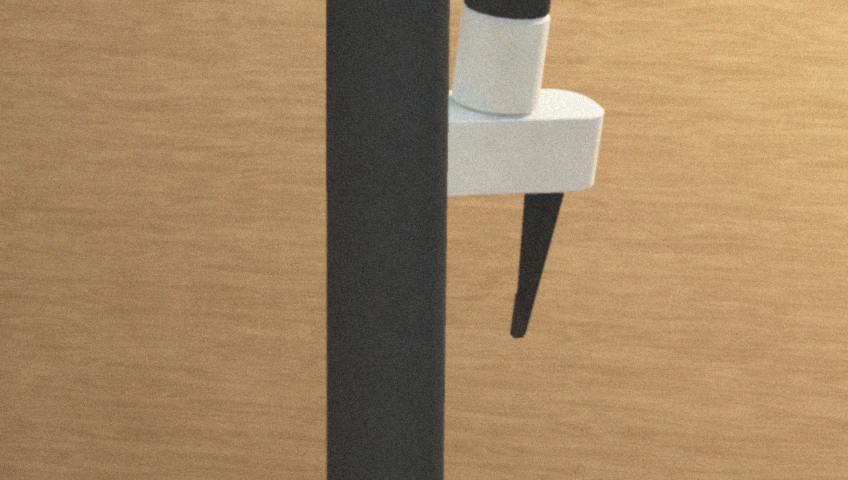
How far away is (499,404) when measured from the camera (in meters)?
4.276

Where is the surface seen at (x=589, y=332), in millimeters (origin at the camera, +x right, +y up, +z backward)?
(328, -183, -4213)

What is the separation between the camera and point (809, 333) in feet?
13.468

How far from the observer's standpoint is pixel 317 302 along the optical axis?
14.265 feet

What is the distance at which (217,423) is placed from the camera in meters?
4.434

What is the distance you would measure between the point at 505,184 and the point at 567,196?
3011 mm

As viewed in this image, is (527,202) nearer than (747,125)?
Yes

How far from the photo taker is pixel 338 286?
0.836 meters

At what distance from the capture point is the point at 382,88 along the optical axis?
0.807 meters

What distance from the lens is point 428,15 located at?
806 mm

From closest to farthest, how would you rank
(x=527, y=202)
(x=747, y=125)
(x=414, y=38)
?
1. (x=414, y=38)
2. (x=527, y=202)
3. (x=747, y=125)

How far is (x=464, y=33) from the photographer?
1175mm

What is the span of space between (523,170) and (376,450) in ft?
1.243

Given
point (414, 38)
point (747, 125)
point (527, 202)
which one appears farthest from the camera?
point (747, 125)

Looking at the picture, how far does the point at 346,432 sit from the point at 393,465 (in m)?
0.023

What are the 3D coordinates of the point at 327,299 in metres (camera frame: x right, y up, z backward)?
(-0.039, -0.024, -0.849)

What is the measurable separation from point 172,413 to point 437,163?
3.691 meters

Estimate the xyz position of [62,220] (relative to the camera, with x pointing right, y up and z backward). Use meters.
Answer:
(-0.760, 0.041, -4.468)

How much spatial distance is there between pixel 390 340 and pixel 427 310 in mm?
19

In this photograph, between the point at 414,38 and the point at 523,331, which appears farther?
the point at 523,331

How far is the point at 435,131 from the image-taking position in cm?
82.1

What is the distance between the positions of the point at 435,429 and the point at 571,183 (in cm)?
38.0
